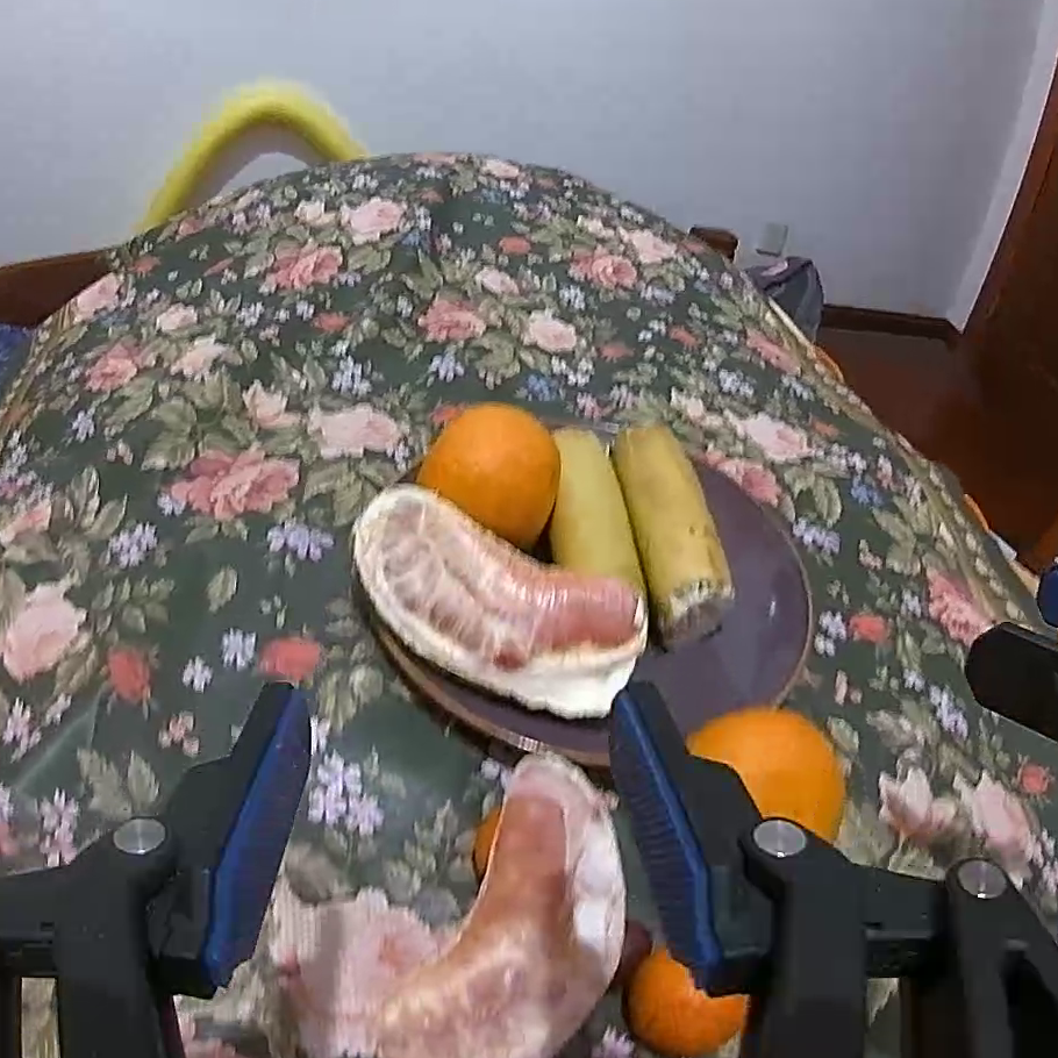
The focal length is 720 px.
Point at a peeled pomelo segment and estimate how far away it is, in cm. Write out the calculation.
Location: (498, 607)
Endpoints: (353, 541), (632, 673)
Apparent size = √((632 - 353)² + (673 - 541)²) = 309 px
Actual size ≈ 11.3 cm
Depth = focal length × actual size / apparent size = 720 × 11.3 / 309 = 26.3 cm
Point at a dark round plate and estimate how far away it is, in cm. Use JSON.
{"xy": [777, 590], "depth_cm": 29.7}
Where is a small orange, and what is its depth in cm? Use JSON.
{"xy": [684, 1002], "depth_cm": 15.3}
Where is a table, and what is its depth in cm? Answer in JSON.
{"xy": [184, 421], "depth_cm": 35.0}
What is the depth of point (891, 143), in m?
1.497
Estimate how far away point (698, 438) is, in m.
0.409
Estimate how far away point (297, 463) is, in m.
0.358
